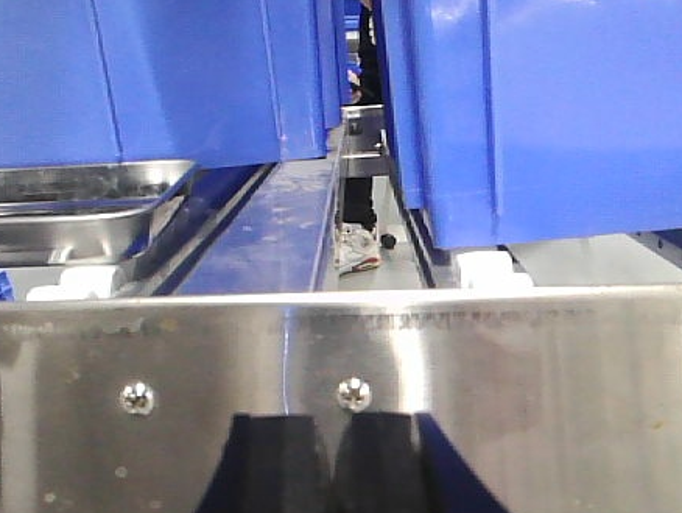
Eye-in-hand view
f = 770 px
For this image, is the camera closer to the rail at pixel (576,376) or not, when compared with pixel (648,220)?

Yep.

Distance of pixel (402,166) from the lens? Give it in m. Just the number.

0.351

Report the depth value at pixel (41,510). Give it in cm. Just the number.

22.1

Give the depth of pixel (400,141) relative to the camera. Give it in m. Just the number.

0.346

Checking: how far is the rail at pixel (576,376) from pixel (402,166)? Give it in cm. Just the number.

16.0

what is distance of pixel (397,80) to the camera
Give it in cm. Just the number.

33.9

